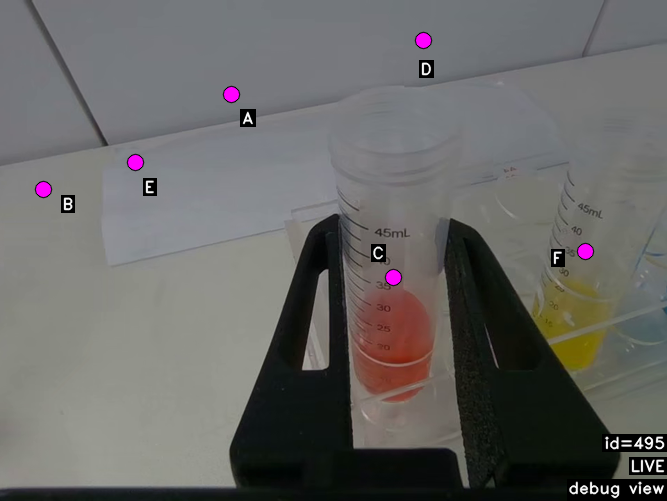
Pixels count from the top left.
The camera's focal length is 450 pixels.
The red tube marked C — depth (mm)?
116
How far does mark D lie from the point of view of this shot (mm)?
330
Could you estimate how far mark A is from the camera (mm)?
325
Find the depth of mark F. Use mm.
139
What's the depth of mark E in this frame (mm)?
306
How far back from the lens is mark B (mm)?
300
